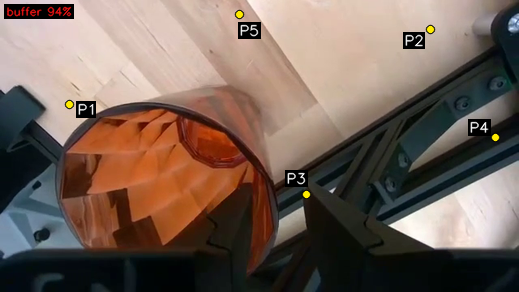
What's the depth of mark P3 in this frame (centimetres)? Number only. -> 10.4
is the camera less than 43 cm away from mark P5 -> yes
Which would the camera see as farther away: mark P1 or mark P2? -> mark P1
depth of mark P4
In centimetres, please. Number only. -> 18.1
